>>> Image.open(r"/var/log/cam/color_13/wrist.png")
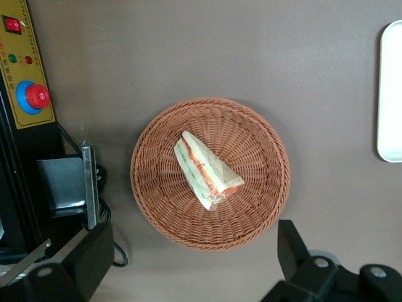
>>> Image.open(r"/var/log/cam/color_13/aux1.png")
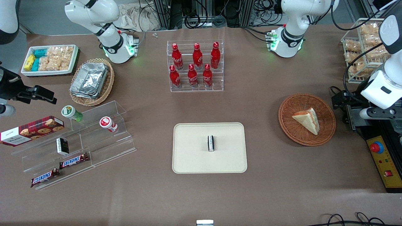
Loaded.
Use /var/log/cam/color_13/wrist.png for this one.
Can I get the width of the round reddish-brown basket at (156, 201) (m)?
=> 0.292 m.
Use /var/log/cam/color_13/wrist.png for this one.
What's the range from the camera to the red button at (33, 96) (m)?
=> 0.481 m.
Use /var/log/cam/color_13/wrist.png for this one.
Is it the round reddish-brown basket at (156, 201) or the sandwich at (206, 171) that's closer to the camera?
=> The sandwich.
